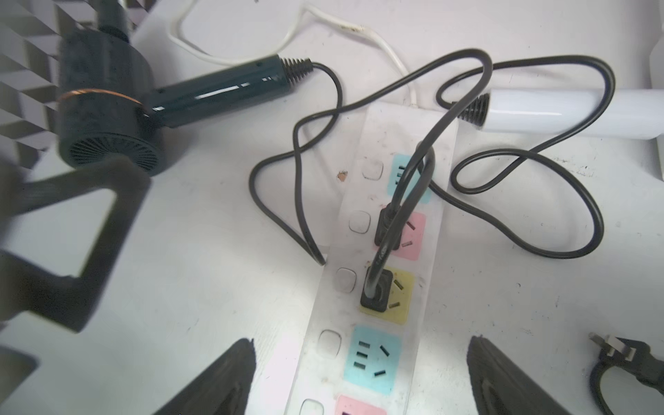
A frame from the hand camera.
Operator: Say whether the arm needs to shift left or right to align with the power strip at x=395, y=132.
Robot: Right
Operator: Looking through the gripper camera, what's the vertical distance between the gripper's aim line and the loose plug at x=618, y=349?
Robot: 2.6 in down
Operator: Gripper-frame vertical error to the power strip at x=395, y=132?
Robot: 2.3 in up
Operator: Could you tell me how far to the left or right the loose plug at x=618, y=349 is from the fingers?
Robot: 7.4 in to the right
